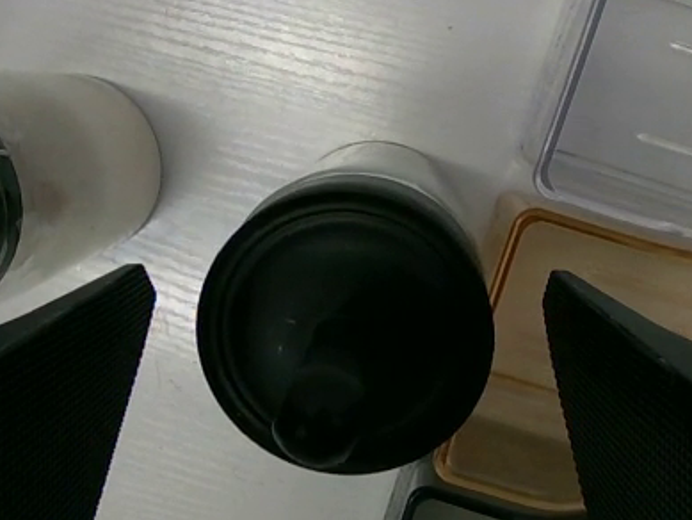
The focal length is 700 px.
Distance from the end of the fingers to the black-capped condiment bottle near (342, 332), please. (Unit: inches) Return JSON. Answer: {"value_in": 1.0}
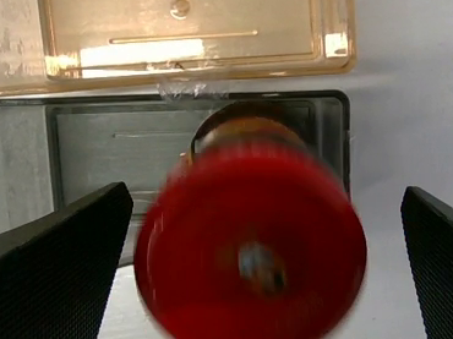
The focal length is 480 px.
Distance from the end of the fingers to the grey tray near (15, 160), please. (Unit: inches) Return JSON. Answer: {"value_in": 5.5}
